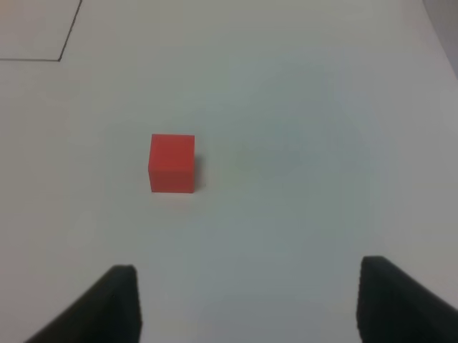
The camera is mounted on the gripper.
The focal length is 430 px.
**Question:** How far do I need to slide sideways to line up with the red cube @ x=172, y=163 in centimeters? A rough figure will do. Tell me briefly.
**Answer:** 5 cm to the left.

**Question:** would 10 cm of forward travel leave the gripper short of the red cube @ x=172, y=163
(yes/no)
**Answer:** yes

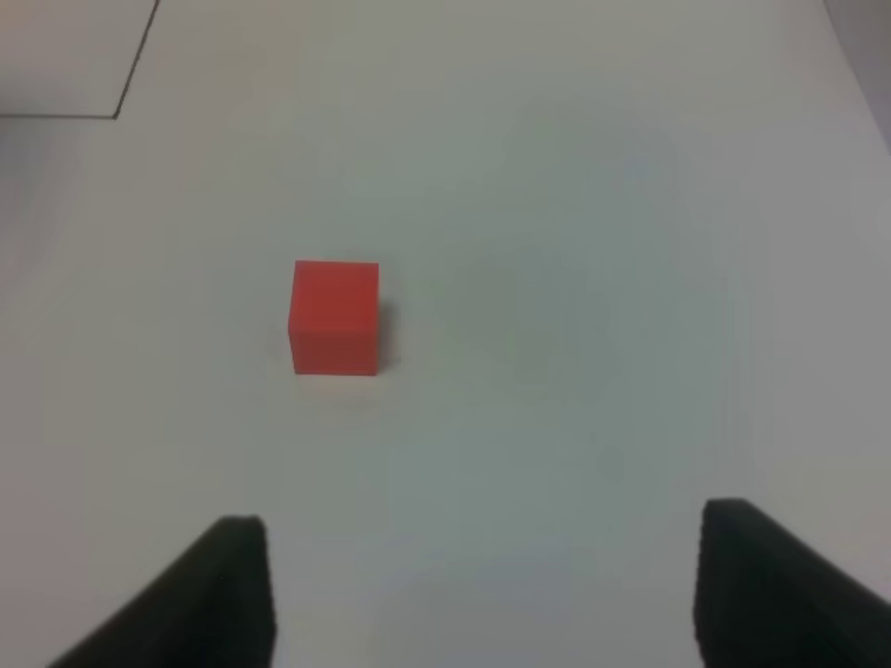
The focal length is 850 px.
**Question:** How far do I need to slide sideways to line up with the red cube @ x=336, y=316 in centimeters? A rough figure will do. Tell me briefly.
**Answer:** 5 cm to the left.

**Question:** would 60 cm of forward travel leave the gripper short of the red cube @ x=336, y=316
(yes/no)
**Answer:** no

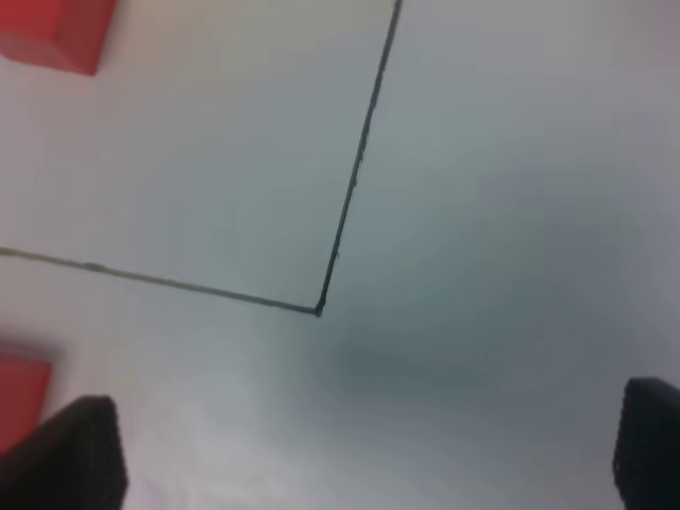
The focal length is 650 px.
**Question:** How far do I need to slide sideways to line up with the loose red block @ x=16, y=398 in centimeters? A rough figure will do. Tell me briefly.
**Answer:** 12 cm to the left.

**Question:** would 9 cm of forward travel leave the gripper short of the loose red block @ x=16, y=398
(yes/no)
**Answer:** yes

